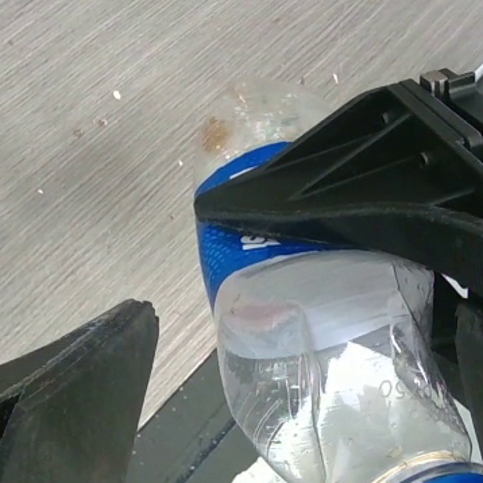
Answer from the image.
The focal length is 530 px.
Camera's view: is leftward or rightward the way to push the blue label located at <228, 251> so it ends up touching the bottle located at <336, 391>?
Rightward
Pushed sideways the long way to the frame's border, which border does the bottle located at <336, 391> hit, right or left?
Left
